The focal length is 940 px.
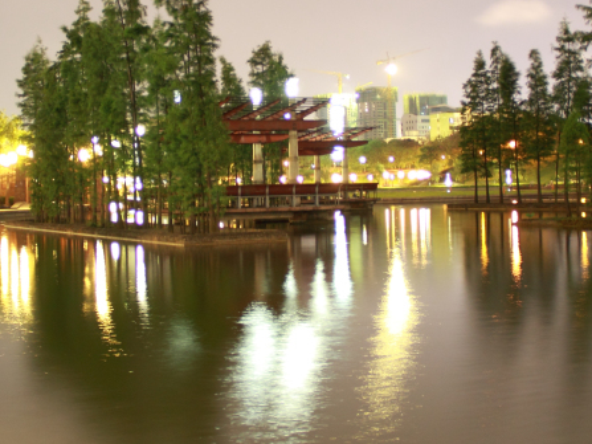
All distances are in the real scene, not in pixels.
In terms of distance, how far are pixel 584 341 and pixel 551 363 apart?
1832 mm

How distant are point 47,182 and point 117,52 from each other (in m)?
11.1

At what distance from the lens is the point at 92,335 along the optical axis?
14954 millimetres

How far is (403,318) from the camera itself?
16.4m

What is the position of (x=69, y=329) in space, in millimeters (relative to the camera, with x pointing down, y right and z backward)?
(1773, -3770, -15674)

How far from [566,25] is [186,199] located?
131 ft

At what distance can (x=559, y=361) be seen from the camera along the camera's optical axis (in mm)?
12528

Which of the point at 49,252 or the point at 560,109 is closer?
the point at 49,252

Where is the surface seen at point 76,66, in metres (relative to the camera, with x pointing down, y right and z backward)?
(-8.00, -11.37, -47.74)

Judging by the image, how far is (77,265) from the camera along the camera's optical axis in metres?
27.7

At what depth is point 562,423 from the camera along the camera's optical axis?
9.54m

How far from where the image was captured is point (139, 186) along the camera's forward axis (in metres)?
44.2

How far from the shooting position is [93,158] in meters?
43.8

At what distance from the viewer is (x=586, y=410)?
10.1m

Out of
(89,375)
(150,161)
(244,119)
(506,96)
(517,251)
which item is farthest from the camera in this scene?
(506,96)

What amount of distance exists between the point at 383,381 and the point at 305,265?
1551 cm

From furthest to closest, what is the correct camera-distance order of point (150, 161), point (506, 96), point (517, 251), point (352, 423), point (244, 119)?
point (506, 96) > point (244, 119) > point (150, 161) > point (517, 251) > point (352, 423)

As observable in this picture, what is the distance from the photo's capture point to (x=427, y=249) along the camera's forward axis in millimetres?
31666

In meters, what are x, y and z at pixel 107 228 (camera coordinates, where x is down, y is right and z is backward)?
(0.29, -8.77, -43.63)

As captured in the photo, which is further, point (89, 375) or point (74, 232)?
point (74, 232)

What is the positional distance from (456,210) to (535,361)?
50487 mm

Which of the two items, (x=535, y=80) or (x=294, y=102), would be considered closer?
(x=294, y=102)

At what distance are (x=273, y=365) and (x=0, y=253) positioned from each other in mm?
22387
